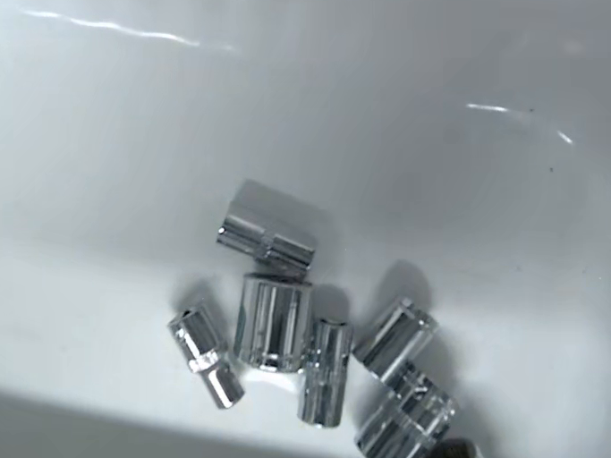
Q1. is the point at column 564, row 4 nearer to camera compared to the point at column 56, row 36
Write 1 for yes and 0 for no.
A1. 1

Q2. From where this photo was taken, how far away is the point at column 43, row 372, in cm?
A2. approx. 16.3 cm

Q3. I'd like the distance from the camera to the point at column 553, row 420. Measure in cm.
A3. approx. 17.5 cm

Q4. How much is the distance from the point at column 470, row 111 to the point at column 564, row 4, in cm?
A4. approx. 4.5 cm

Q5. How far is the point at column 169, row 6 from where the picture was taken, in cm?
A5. approx. 15.0 cm

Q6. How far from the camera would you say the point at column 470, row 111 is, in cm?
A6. approx. 16.8 cm

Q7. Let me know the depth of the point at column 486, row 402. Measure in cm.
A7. approx. 17.1 cm

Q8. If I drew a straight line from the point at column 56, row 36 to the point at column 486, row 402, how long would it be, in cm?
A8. approx. 14.8 cm

